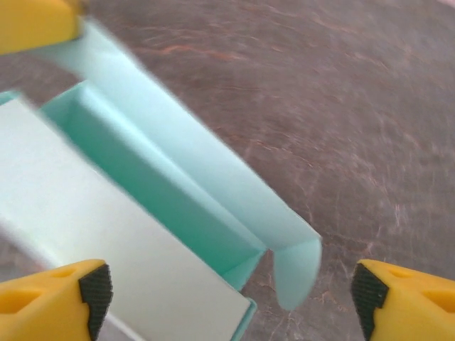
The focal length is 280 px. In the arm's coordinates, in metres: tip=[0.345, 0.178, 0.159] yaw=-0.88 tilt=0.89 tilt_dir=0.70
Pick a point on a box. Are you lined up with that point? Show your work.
Box: pixel (106, 213)
Spot straight below the gripper: (232, 279)
Gap right in the picture ≈ -0.053 m
Gap up in the picture ≈ 0.025 m
Picture right, in the arm's axes = (cos(yaw), sin(yaw)) = (cos(-0.88), sin(-0.88)) = (0.637, -0.771)
Picture up, in the arm's axes = (-sin(yaw), cos(yaw)) = (0.771, 0.637)
Move = gap right × picture right + gap up × picture up = -0.053 × (0.637, -0.771) + 0.025 × (0.771, 0.637) = (-0.014, 0.057) m
Target = tip + move = (0.345, 0.178) + (-0.014, 0.057) = (0.331, 0.235) m
Length of the move = √((-0.014)² + 0.057²) = 0.059 m
Lined up (within 0.02 m)? 0.059 ≥ 0.02, so no
